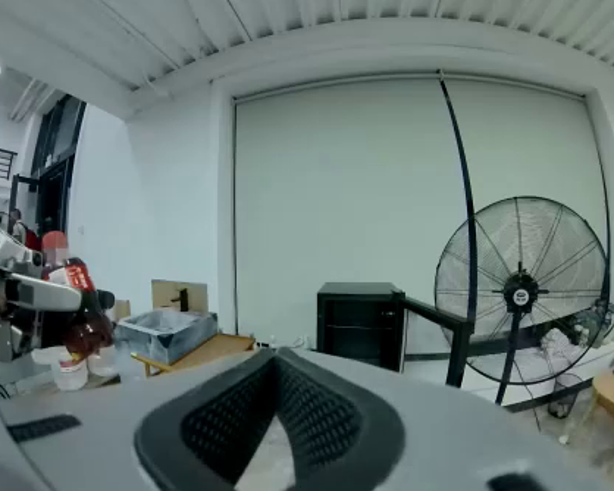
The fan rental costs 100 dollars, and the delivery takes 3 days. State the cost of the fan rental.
The fan rental costs 100 dollars.

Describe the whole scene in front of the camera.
A white room with a ribbed ceiling has a large pale blind across the far wall. A small black fridge with its door open stands near the middle, with a big round black fan to its right. On the left, a robotic gripper is next to a bottle of dark liquid with a red cap, near a grey basin.

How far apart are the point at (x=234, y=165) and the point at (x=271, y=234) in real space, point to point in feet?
Around 2.2ft, point to point.

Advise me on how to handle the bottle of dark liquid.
Grip it firmly and keep it upright.

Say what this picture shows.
It is a wide-angle view of a white room with an open black mini fridge, a large caged fan, a grey basin and a bottle beside a robotic gripper.

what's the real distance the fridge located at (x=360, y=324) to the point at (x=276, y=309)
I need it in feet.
I'd say 2.5ft.

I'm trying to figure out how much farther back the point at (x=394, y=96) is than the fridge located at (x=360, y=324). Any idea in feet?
Approximately 1.5ft.

